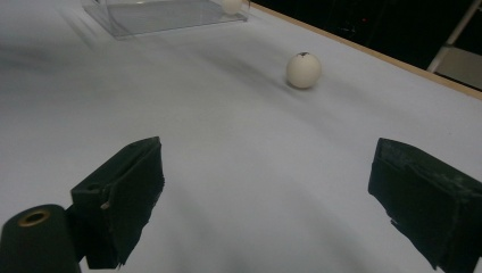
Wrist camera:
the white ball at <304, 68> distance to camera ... 10.7 inches
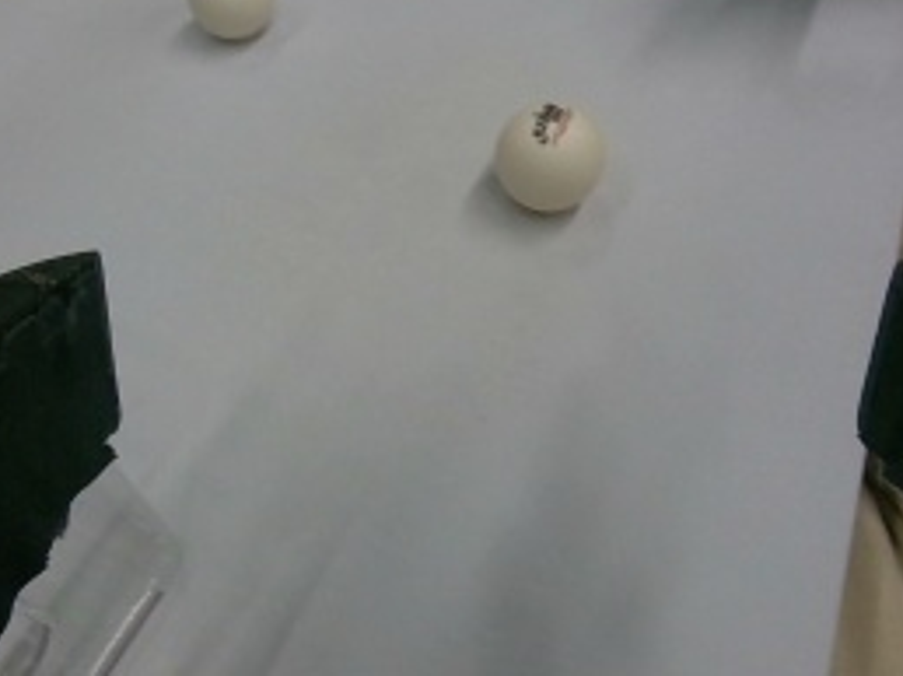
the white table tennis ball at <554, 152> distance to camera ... 10.4 inches
